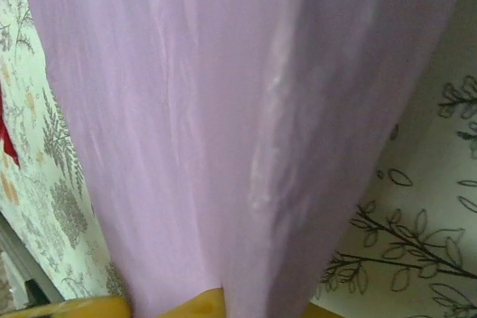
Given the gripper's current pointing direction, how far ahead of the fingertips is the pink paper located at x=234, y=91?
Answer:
17 millimetres in the pointing direction.
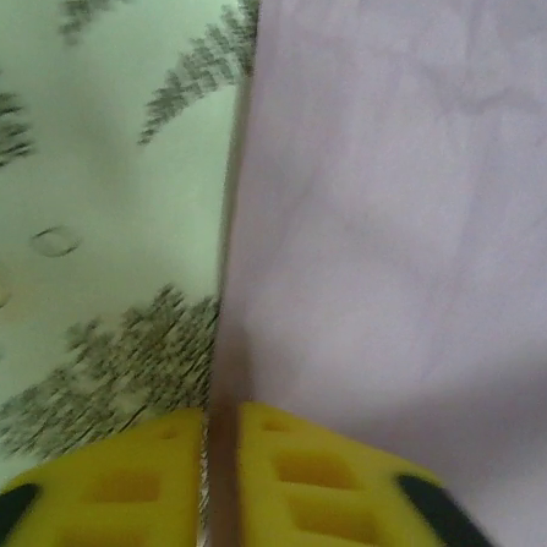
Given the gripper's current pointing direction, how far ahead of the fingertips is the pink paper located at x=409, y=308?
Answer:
18 millimetres in the pointing direction.
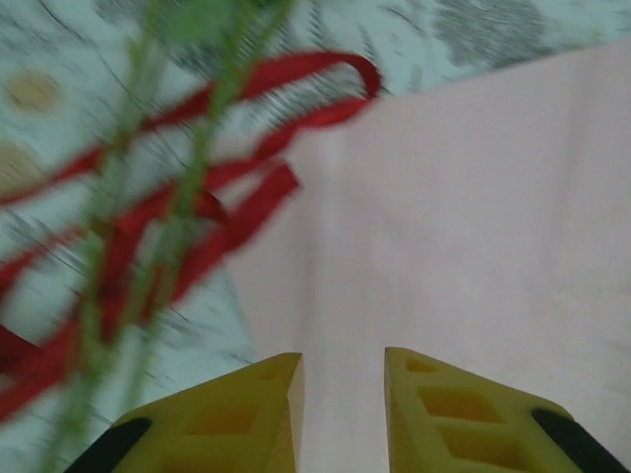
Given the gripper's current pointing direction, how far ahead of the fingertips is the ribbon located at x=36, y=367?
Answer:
72 millimetres in the pointing direction.
